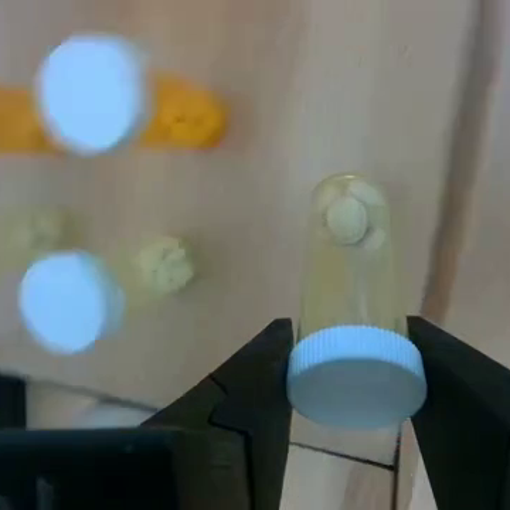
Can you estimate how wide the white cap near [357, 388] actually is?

Close to 2.4 centimetres.

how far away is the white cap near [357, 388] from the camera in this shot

Close to 8.2 centimetres.

